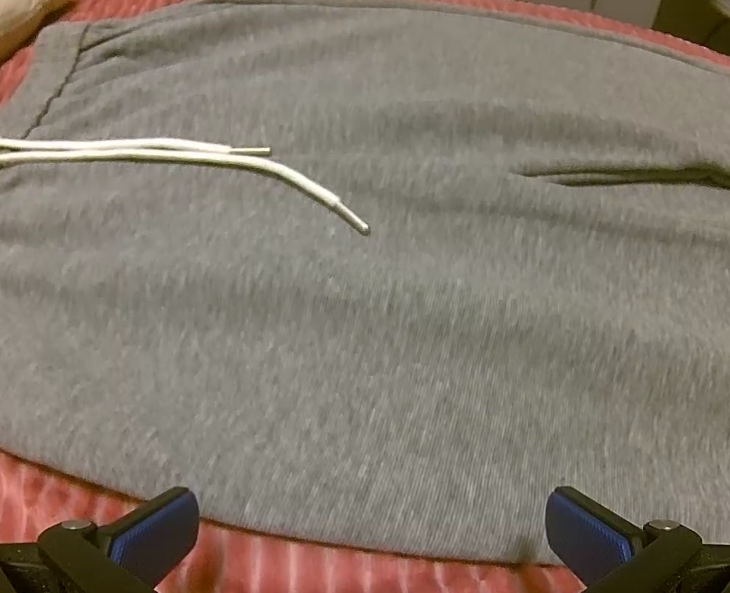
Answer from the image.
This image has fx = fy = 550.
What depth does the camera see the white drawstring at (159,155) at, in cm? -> 34.5 cm
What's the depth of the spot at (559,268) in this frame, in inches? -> 10.6 in
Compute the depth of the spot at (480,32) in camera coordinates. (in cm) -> 36.7 cm
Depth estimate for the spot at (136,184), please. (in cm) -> 32.9 cm
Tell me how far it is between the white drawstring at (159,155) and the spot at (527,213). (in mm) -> 235 mm
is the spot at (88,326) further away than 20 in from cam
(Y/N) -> N
